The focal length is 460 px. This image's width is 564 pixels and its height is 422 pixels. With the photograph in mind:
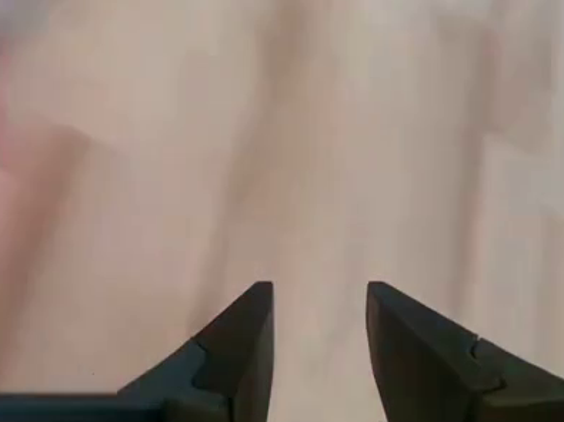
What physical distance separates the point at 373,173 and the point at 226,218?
86 millimetres

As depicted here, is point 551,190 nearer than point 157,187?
No

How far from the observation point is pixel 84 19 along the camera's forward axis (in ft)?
0.751

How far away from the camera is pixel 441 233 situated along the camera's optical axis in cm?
25.7

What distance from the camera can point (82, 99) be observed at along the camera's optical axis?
0.219 metres

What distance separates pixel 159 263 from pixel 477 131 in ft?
0.663

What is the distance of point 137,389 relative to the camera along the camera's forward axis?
61 millimetres

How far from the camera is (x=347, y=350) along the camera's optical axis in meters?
0.225

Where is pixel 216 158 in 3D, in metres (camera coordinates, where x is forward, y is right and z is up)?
(0.231, -0.033, 0.026)

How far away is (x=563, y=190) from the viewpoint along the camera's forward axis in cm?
29.0

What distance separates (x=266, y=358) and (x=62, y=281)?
143mm

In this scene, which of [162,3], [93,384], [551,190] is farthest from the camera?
[551,190]

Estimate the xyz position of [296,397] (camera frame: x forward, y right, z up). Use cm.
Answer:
(21.3, 0.7, -8.7)

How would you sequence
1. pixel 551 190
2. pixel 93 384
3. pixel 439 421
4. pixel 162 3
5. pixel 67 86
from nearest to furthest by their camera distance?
1. pixel 439 421
2. pixel 93 384
3. pixel 67 86
4. pixel 162 3
5. pixel 551 190

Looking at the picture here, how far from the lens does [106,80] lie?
225 millimetres

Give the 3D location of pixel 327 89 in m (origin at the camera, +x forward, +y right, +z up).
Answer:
(0.259, 0.025, 0.068)

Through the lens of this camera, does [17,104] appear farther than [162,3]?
No

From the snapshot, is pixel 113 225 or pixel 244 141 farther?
pixel 244 141

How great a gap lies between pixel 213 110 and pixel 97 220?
0.258ft

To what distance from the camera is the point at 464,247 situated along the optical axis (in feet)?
0.849

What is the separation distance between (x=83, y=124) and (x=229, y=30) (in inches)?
3.63

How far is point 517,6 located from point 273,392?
0.982 feet

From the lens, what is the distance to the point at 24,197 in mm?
202
